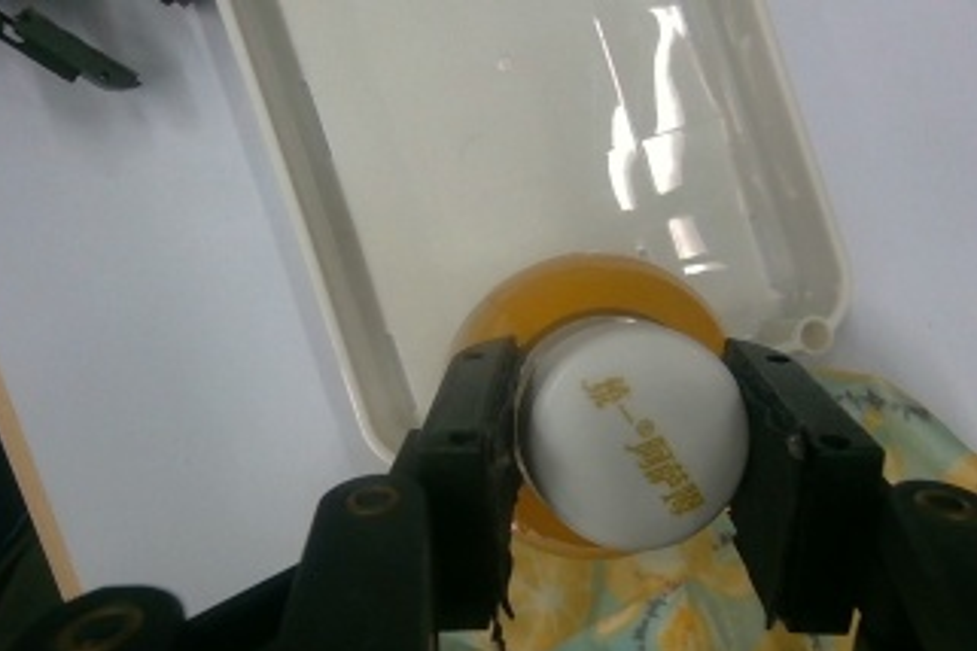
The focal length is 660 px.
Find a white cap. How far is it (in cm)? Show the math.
Location: (631, 418)
Endpoints: (634, 320), (634, 549)
Size in the image = 549 - 320 = 229 px
True size ≈ 3.2 cm
Distance from the camera = focal length * true size / size in the image = 660 * 3.2 / 229 = 9.2 cm
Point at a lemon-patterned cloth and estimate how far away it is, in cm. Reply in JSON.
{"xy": [646, 649], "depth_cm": 29.9}
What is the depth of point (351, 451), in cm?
29.0
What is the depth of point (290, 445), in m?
0.29
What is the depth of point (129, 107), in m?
0.28
